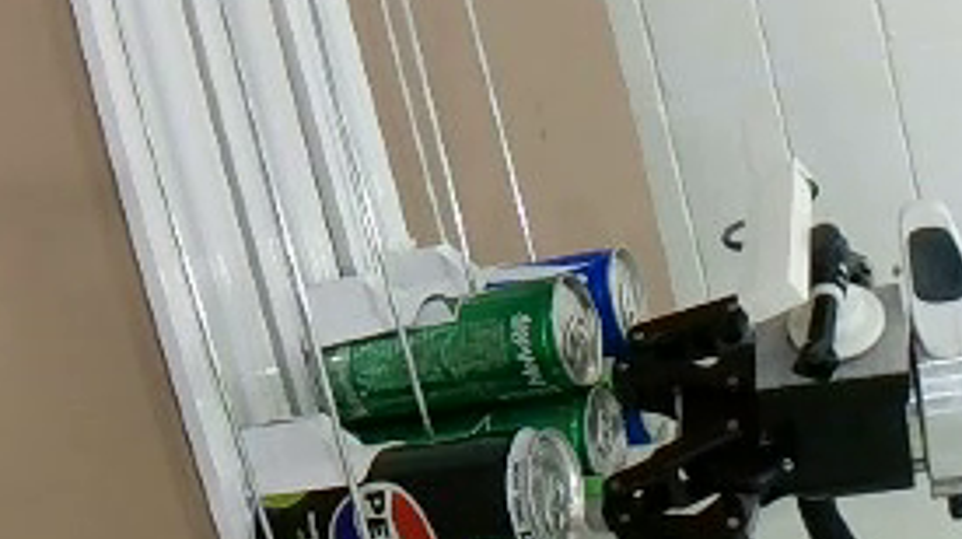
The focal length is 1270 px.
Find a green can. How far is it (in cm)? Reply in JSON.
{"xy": [522, 341], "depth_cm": 54.1}
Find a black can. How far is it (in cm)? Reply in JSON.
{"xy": [491, 502], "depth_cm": 48.5}
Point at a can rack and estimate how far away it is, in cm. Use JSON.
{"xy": [218, 1], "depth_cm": 56.3}
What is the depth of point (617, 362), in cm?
59.8
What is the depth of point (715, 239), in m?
2.11
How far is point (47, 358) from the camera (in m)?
0.45
